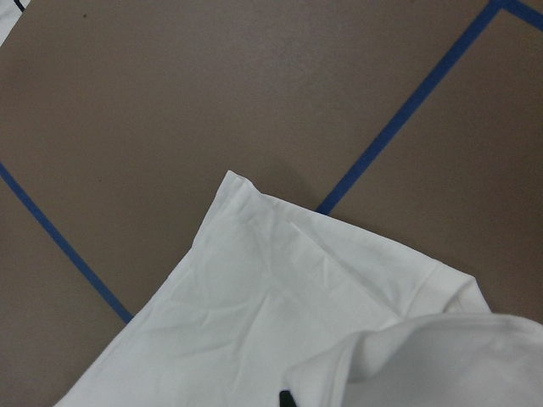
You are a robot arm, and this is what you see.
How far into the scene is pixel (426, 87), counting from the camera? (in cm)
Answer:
29.7cm
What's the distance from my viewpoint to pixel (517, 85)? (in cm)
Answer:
27.8cm
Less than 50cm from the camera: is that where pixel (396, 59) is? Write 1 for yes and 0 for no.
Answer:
1
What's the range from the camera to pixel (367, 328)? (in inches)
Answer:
11.4in
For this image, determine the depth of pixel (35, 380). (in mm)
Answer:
384mm
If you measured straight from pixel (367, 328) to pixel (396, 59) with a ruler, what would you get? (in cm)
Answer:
20.7cm
